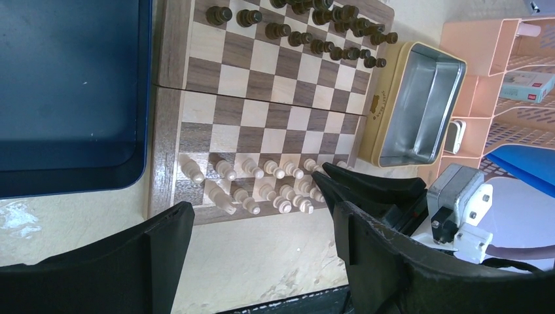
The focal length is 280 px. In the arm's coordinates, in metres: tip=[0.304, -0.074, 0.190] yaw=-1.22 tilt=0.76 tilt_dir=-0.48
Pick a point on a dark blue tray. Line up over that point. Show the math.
Dark blue tray: pixel (76, 42)
Spot straight below the gripper: (180, 140)
Gap right in the picture ≈ -0.066 m
Gap up in the picture ≈ 0.086 m
Picture right, in the arm's axes = (cos(yaw), sin(yaw)) = (cos(-1.22), sin(-1.22)) = (0.344, -0.939)
Picture up, in the arm's axes = (-sin(yaw), cos(yaw)) = (0.939, 0.344)
Move = gap right * picture right + gap up * picture up = -0.066 * (0.344, -0.939) + 0.086 * (0.939, 0.344) = (0.058, 0.092) m
Goal = tip + move = (0.304, -0.074) + (0.058, 0.092) = (0.362, 0.018) m
Length of the move = sqrt(0.058^2 + 0.092^2) = 0.109 m
Lined up before moving (within 0.02 m)? 0.109 >= 0.02, so no
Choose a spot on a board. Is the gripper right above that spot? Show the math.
Board: pixel (260, 101)
Spot straight below the gripper: (180, 140)
Gap right in the picture ≈ 0.088 m
Gap up in the picture ≈ 0.031 m
Picture right, in the arm's axes = (cos(yaw), sin(yaw)) = (cos(-1.22), sin(-1.22)) = (0.344, -0.939)
Picture up, in the arm's axes = (-sin(yaw), cos(yaw)) = (0.939, 0.344)
Move = gap right * picture right + gap up * picture up = 0.088 * (0.344, -0.939) + 0.031 * (0.939, 0.344) = (0.059, -0.072) m
Goal = tip + move = (0.304, -0.074) + (0.059, -0.072) = (0.363, -0.146) m
Length of the move = sqrt(0.059^2 + (-0.072)^2) = 0.093 m
Lined up (within 0.02 m)? 0.093 >= 0.02, so no
